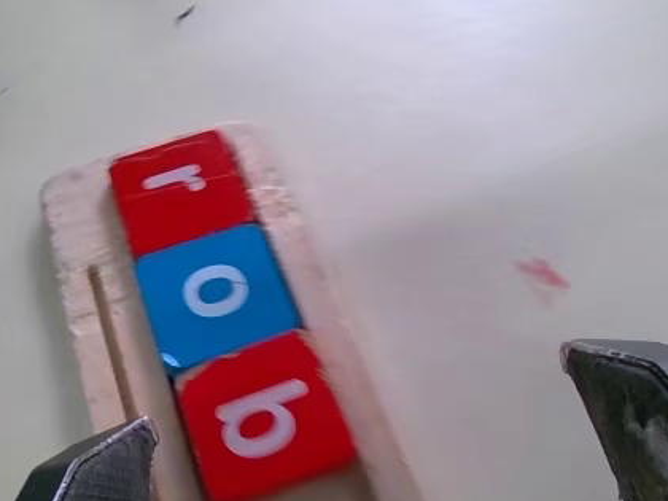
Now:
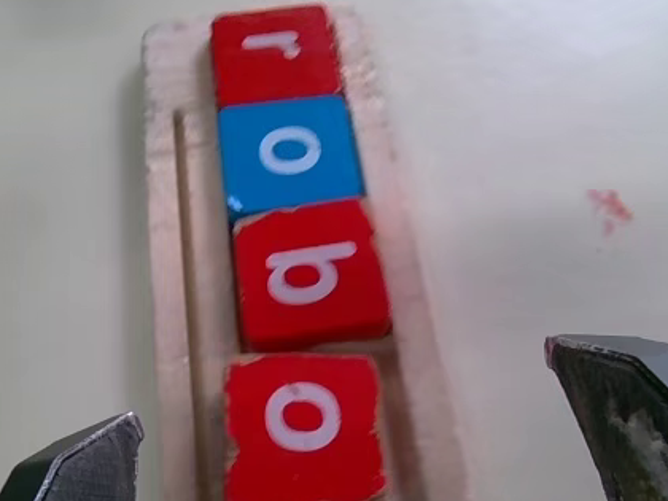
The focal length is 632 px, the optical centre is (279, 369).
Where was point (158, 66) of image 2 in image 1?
[62, 222]
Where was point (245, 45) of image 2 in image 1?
[147, 186]
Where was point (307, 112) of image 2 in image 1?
[225, 246]
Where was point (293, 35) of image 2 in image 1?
[194, 168]
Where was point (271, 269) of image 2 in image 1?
[223, 423]
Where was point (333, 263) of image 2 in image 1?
[285, 405]
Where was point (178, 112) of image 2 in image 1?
[92, 267]
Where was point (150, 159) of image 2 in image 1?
[73, 324]
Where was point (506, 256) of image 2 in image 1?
[453, 349]
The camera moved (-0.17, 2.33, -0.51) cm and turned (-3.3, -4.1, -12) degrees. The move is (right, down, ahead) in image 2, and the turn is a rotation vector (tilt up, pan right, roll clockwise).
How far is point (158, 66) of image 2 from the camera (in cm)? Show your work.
In image 1: (62, 222)
Lens distortion: small
Without the rotation = (62, 222) rotated by (3.3, 4.1, 12) degrees = (147, 149)
Disparity in y = 149 - 66 = 83 px
Pixels from centre = 149 - 369 = -220 px
Depth = (focal length · move down - pixels from centre · move ahead) / disparity = (632 · 2.33 - (-220) · (-0.51)) / 83 = (1472.56 - 112.2) / 83 = 1360.36 / 83 = 16.4 cm
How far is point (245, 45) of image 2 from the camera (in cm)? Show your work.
In image 1: (147, 186)
Lens distortion: small
Without the rotation = (147, 186) rotated by (3.3, 4.1, 12) degrees = (236, 129)
Disparity in y = 129 - 45 = 84 px
Pixels from centre = 129 - 369 = -240 px
Depth = (focal length · move down - pixels from centre · move ahead) / disparity = (632 · 2.33 - (-240) · (-0.51)) / 84 = (1472.56 - 122.4) / 84 = 1350.16 / 84 = 16.1 cm
